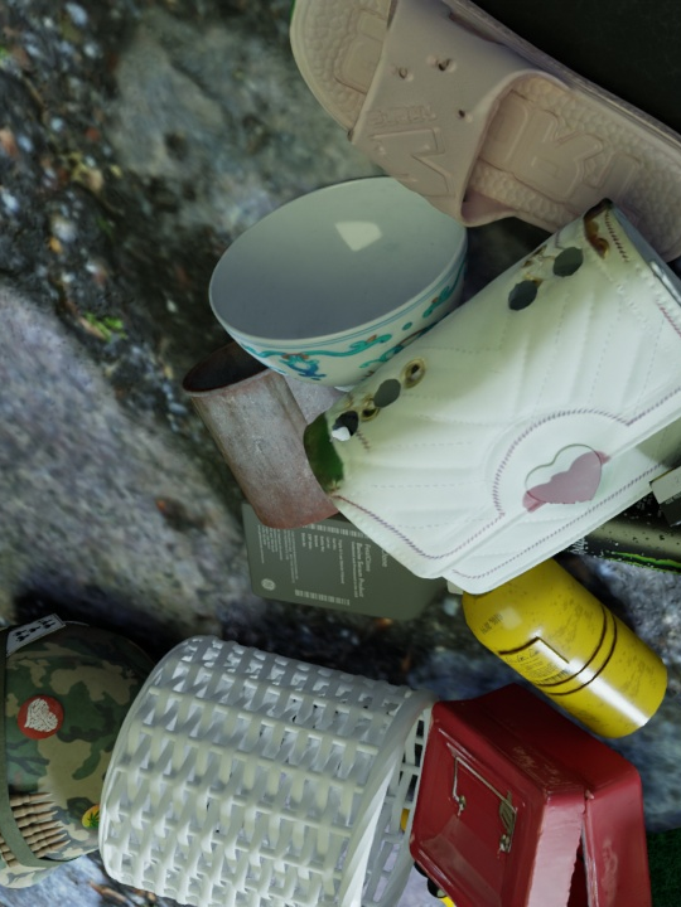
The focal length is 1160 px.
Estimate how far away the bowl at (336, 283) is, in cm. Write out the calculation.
Opposite edges: (246, 352), (433, 207)
Real span ≈ 13.2 cm
Span in pixels = sqrt((433 - 246)^2 + (352 - 207)^2) = 237 px
Depth = focal length * real span / span in pixels = 1160 * 13.2 / 237 = 64.6 cm
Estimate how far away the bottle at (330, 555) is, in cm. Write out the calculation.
Opposite edges: (246, 551), (444, 583)
Real span ≈ 13.7 cm
Span in pixels = sqrt((444 - 246)^2 + (583 - 551)^2) = 201 px
Depth = focal length * real span / span in pixels = 1160 * 13.7 / 201 = 79.1 cm
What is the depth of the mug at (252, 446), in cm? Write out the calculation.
Opposite edges: (231, 342), (332, 516)
Real span ≈ 12.8 cm
Span in pixels = sqrt((332 - 231)^2 + (516 - 342)^2) = 201 px
Depth = focal length * real span / span in pixels = 1160 * 12.8 / 201 = 73.9 cm
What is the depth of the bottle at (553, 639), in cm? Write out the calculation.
Opposite edges: (500, 586), (649, 719)
Real span ≈ 12.8 cm
Span in pixels = sqrt((649 - 500)^2 + (719 - 586)^2) = 200 px
Depth = focal length * real span / span in pixels = 1160 * 12.8 / 200 = 74.2 cm
